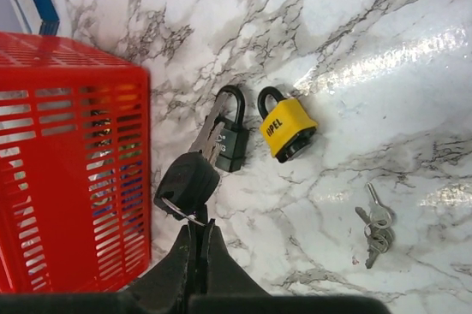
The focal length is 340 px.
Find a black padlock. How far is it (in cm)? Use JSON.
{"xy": [233, 137], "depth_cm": 35.4}
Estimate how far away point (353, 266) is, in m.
0.321
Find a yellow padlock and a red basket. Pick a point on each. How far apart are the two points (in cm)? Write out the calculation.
Yellow padlock: pixel (288, 128), depth: about 29.2 cm
Red basket: pixel (44, 120), depth: about 37.6 cm
Gap in the image plane: about 25.7 cm
Depth gap = 37.6 - 29.2 = 8.4 cm
Distance = sqrt(gap in the image plane^2 + depth gap^2) = sqrt(25.7^2 + 8.4^2) = 27.0 cm
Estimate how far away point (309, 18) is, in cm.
27.9
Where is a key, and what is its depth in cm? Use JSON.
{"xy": [381, 216], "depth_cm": 28.3}
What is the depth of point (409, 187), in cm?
26.1
